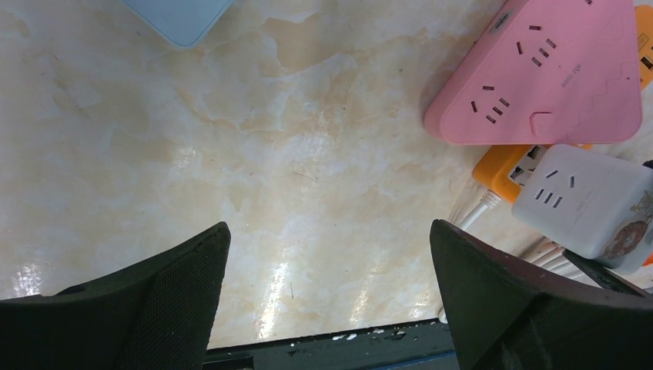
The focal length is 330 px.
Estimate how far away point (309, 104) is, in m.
0.201
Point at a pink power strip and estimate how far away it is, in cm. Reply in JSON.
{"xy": [543, 88], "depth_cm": 20.9}
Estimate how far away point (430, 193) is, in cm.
27.7
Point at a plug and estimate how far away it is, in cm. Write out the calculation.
Position in the image: (584, 202)
Endpoints: (573, 251), (613, 158)
Apparent size = √((613 − 573)² + (251 − 158)²) = 101 px
Physical size ≈ 5.6 cm
Distance = focal length × physical size / apparent size = 330 × 5.6 / 101 = 18.3 cm
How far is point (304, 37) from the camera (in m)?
0.181
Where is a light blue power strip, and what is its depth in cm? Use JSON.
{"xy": [182, 19], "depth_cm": 13.4}
